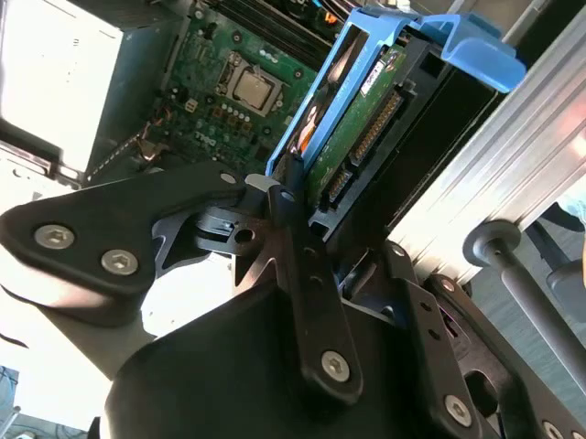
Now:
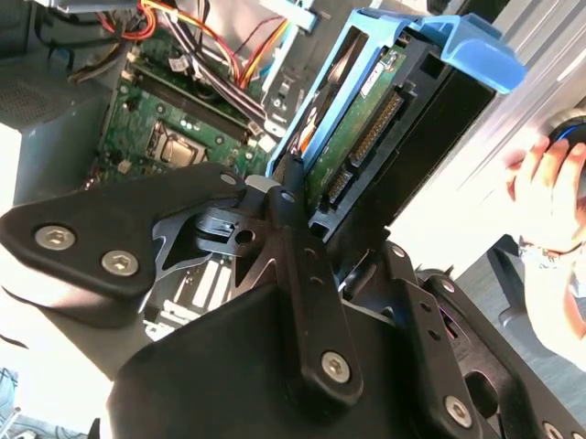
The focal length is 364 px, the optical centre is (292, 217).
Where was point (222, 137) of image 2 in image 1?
[301, 70]
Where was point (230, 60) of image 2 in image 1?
out of view
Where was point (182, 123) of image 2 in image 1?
[261, 52]
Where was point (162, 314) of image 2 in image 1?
hidden
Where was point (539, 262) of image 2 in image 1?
out of view
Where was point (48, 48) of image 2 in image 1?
out of view
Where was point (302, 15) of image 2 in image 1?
out of view
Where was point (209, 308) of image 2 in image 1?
hidden
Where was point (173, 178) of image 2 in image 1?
on the gripper
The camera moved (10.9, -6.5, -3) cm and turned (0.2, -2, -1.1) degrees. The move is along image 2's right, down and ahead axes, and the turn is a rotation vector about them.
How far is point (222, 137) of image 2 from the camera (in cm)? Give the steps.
Same point in image 1: (301, 70)
Lens distortion: small
Without the rotation = (301, 70) rotated by (-0.2, 2, 1.1) degrees = (317, 72)
Shift in x = 317 - 222 = 95 px
Pixels from centre = 317 - 292 = 25 px
Depth = (focal length * move right - pixels from centre * move ahead) / shift = (364 * 10.9 - 25 * (-3)) / 95 = (3967.6 - (-75)) / 95 = 4042.6 / 95 = 42.6 cm
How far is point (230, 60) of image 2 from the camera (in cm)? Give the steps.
Same point in image 1: out of view, so can't triangulate
Depth ~ 32.2 cm
